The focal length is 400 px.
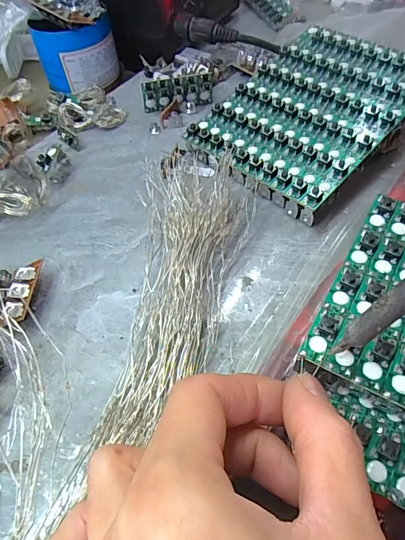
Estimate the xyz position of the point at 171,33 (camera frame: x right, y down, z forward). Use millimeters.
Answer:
(-22, -169, 293)

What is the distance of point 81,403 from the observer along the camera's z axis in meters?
0.161

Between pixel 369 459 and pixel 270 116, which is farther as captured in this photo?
pixel 270 116

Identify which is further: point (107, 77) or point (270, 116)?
point (107, 77)

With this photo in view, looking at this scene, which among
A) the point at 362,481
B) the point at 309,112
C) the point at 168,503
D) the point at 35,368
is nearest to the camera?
the point at 168,503

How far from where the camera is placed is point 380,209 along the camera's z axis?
0.173 meters

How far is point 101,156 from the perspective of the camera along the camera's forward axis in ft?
0.830

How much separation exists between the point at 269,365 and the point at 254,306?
0.104 ft

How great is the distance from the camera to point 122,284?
195 millimetres

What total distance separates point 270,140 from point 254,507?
194 millimetres

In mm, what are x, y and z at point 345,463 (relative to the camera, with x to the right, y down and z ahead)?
(35, 47, 97)

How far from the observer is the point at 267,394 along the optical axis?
0.124 metres

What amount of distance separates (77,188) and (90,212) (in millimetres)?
22

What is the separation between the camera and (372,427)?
0.451 ft

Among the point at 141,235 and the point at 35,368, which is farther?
the point at 141,235

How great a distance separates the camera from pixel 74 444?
15.1cm

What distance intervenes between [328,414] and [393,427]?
1.81 inches

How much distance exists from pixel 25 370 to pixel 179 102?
0.198 m

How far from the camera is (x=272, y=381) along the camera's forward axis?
0.419ft

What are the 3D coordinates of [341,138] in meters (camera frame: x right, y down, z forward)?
(0.075, -0.071, 0.222)

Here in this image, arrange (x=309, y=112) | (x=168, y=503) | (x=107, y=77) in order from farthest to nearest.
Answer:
(x=107, y=77) → (x=309, y=112) → (x=168, y=503)

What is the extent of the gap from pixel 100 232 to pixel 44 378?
8.3 centimetres

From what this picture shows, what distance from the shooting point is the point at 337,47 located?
26.2 centimetres
